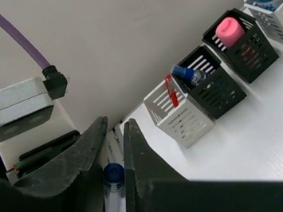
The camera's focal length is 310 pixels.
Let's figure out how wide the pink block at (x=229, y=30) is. 4.0 cm
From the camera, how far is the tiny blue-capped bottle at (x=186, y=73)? 59.0 cm
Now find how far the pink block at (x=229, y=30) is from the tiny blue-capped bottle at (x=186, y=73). 10.9 cm
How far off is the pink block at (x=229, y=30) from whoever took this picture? 53.8 cm
